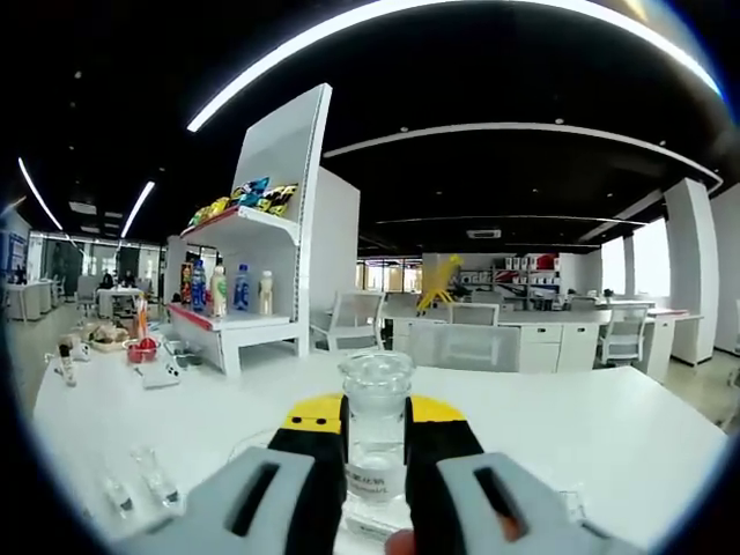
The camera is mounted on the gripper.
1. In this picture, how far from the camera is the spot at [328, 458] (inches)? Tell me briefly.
Along the camera's viewing axis, the spot at [328, 458] is 2.4 in out.
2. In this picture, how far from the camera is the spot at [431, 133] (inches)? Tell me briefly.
Along the camera's viewing axis, the spot at [431, 133] is 91.1 in out.
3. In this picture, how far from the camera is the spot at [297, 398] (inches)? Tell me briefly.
Along the camera's viewing axis, the spot at [297, 398] is 22.1 in out.
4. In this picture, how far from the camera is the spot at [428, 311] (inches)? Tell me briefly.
Along the camera's viewing axis, the spot at [428, 311] is 106.5 in out.
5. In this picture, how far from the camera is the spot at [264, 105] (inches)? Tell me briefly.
Along the camera's viewing axis, the spot at [264, 105] is 75.7 in out.
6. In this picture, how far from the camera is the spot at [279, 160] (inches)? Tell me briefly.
Along the camera's viewing axis, the spot at [279, 160] is 40.9 in out.
